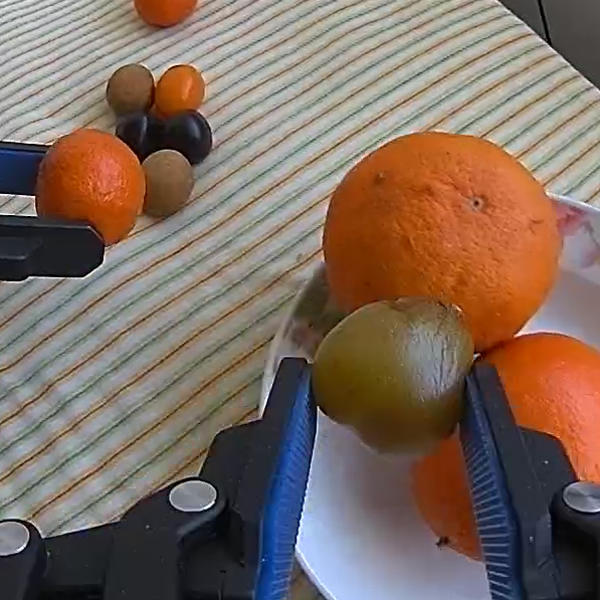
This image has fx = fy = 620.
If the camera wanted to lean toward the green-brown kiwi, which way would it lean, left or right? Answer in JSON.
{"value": "right"}
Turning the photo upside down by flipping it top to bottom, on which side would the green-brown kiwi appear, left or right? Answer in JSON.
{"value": "right"}
